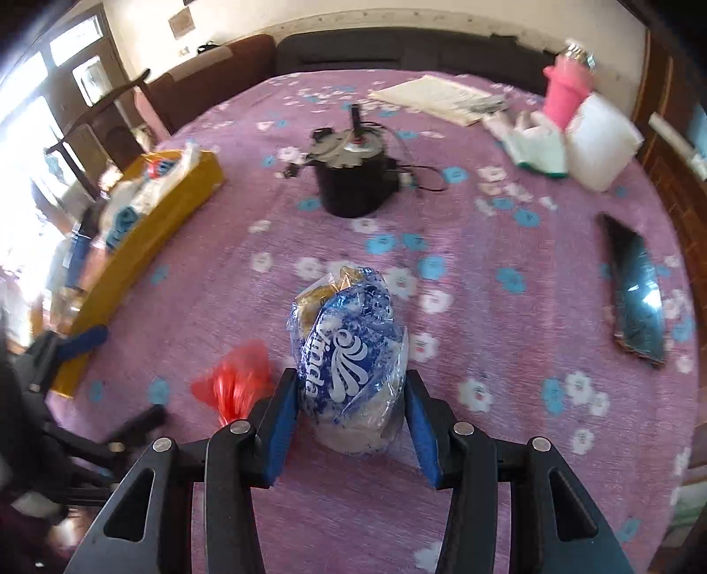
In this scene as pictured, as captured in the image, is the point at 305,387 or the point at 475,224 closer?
the point at 305,387

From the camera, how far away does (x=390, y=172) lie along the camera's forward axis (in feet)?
0.614

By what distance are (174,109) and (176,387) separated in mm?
1479

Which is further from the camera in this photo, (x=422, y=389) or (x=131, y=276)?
(x=131, y=276)

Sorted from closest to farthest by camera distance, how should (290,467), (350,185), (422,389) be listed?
(422,389), (290,467), (350,185)

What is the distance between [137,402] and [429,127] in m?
0.396

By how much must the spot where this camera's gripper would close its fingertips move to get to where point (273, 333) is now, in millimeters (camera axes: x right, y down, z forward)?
(-46, -19, 28)

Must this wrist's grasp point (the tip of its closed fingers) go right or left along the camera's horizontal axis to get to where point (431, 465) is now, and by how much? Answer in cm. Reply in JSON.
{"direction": "right", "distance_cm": 2.2}

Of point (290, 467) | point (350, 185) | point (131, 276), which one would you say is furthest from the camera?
point (131, 276)

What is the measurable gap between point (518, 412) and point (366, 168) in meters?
0.177

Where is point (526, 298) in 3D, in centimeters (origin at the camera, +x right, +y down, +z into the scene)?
(11.5, -0.4, 14.8)

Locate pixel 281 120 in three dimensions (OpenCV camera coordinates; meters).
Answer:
(-0.099, -0.270, 0.321)

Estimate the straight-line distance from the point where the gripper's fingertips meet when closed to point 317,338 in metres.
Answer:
0.040

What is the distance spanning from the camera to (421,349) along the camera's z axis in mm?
142

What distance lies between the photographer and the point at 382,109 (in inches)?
12.02

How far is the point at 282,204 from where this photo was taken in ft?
0.709

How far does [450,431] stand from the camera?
0.239 feet

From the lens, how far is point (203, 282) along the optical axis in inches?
7.23

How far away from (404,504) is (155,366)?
17.9 centimetres

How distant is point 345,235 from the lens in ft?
0.621

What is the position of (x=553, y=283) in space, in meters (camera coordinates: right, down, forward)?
(0.143, -0.015, 0.150)

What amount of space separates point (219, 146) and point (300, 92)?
234 mm

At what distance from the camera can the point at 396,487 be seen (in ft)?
0.355

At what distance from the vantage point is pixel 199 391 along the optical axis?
122 mm

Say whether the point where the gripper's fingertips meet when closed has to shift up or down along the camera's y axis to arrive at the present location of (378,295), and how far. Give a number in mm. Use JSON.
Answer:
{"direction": "up", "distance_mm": 40}

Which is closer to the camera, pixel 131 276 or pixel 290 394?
pixel 290 394

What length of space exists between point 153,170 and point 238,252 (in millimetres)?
228
